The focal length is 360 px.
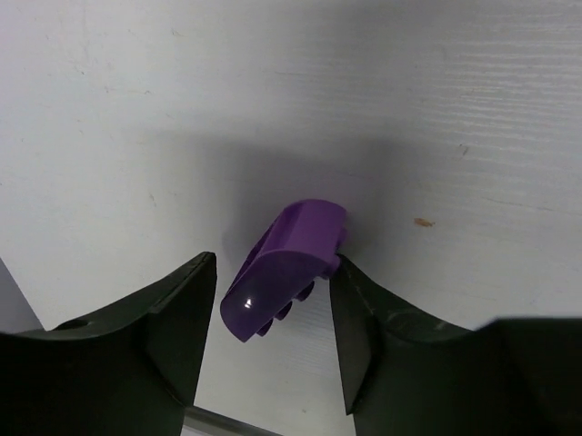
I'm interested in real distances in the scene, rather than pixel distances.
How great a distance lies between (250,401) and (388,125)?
0.212m

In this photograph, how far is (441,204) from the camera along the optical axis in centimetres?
12.2

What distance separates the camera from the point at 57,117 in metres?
0.152

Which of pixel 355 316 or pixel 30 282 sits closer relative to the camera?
pixel 355 316

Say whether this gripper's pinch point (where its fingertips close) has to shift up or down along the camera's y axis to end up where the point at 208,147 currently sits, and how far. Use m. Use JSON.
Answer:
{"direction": "up", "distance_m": 0.045}

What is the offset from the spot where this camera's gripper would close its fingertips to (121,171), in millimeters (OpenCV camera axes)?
(-67, -39, 9)

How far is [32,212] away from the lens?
0.197 meters

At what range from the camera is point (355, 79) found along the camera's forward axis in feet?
0.354

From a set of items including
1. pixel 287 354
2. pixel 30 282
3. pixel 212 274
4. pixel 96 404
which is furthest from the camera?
pixel 30 282

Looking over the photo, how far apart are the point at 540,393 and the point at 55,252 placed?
0.795ft

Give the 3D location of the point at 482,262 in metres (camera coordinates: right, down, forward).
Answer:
(0.073, 0.015, 0.130)

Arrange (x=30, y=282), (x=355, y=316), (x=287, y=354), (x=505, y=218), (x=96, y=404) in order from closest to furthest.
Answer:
1. (x=96, y=404)
2. (x=355, y=316)
3. (x=505, y=218)
4. (x=287, y=354)
5. (x=30, y=282)

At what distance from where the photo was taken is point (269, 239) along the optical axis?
5.00 inches

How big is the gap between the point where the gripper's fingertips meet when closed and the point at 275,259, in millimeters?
32

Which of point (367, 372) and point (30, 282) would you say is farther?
point (30, 282)

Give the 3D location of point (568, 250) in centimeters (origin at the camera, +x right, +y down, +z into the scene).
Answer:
(9.5, 1.0, 11.7)

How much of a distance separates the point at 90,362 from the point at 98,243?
0.159m

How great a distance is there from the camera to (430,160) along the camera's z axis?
0.376 feet

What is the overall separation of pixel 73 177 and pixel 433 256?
16.6 centimetres

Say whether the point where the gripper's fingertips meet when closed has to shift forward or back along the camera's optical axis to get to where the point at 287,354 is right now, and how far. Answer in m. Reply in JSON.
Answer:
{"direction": "forward", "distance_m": 0.050}

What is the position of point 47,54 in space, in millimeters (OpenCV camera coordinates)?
(-91, -64, 136)

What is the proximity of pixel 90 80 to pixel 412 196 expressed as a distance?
0.422ft

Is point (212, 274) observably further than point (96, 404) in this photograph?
Yes

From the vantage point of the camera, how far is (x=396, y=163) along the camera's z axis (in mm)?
119

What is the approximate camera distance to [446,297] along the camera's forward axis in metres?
0.144

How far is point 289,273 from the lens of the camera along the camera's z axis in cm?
11.9

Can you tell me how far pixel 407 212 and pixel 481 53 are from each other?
0.177 feet
